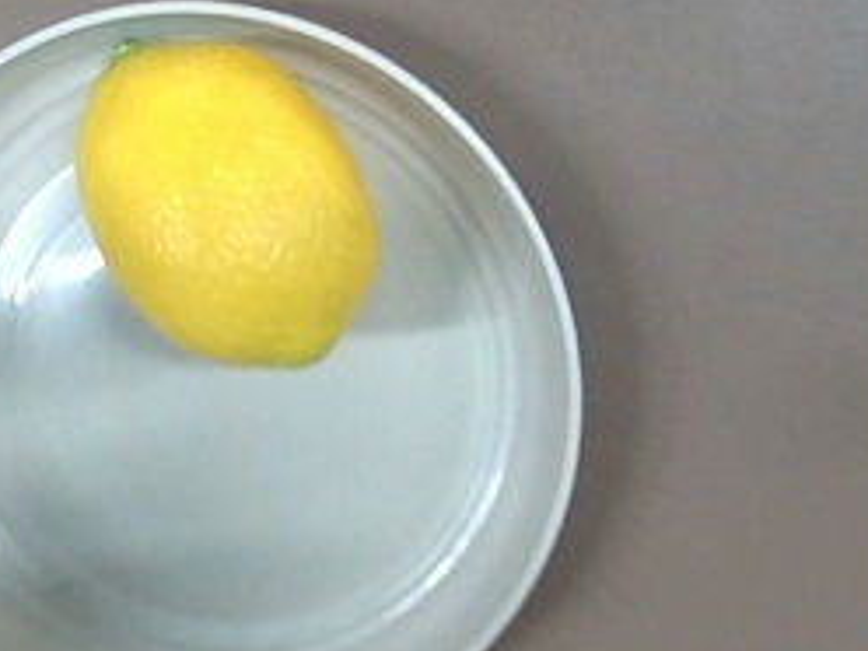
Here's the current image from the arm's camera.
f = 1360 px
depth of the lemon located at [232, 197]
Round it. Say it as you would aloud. thirty centimetres
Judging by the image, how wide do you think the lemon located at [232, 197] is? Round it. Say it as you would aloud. seven centimetres
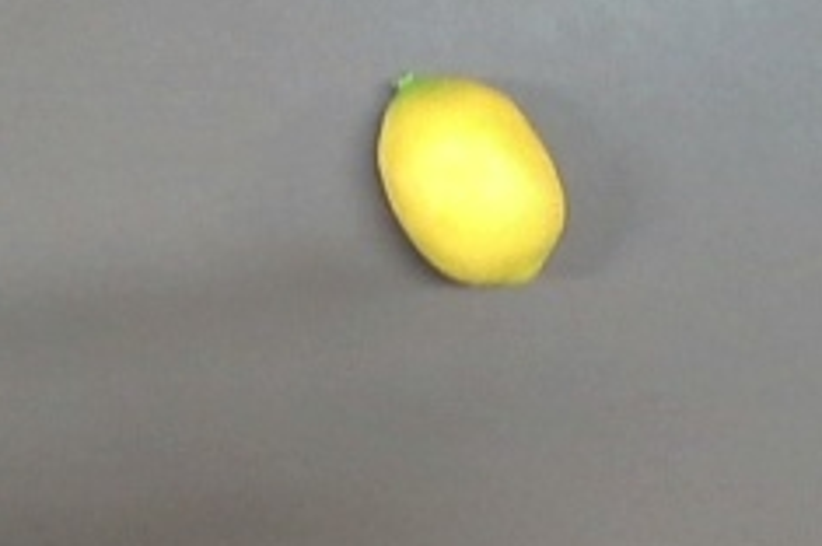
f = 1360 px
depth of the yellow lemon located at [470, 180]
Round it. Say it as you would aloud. fifty-two centimetres
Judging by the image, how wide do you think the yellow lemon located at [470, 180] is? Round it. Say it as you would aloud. seven centimetres
